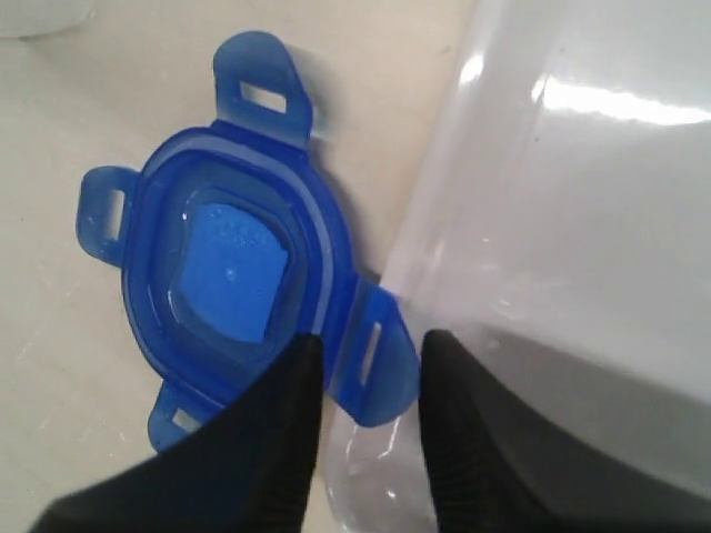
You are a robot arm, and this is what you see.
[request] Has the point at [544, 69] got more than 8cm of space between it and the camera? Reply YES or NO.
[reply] YES.
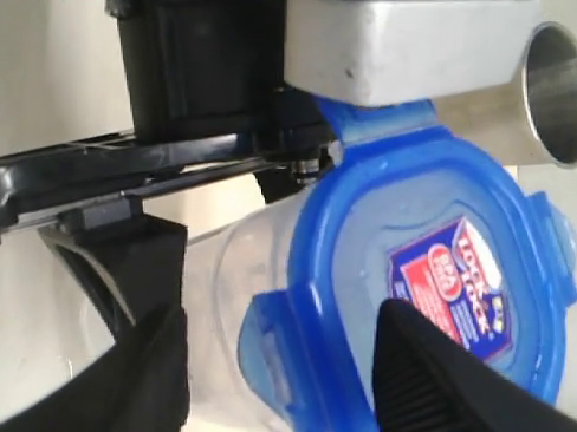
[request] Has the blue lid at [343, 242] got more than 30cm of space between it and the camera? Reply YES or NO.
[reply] NO.
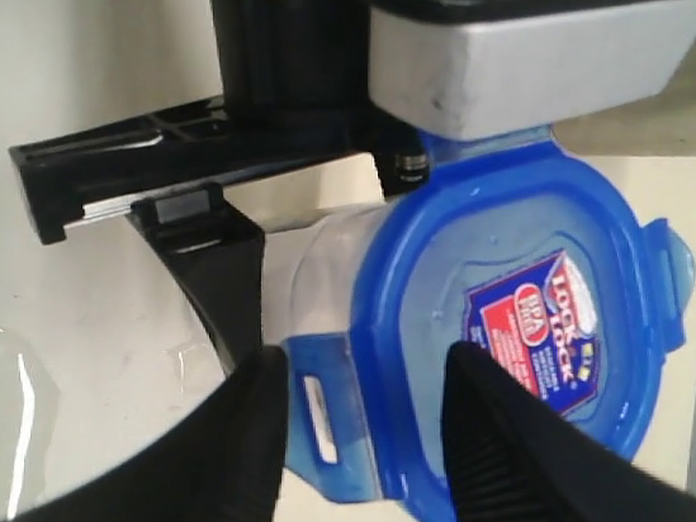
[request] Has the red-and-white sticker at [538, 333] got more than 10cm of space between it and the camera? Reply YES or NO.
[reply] YES.
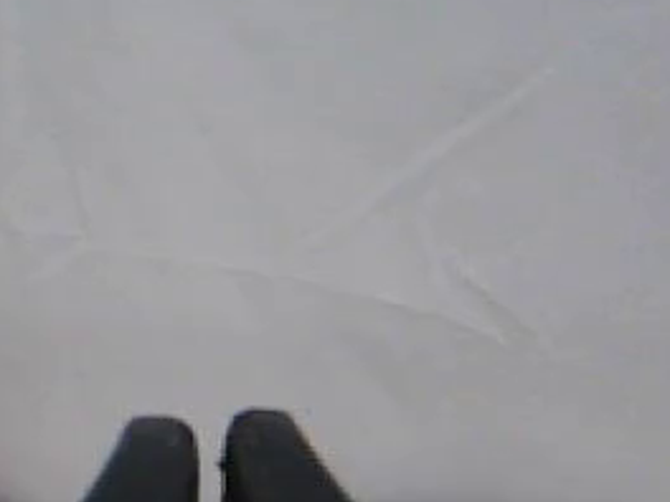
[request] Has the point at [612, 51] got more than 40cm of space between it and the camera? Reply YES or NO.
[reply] YES.
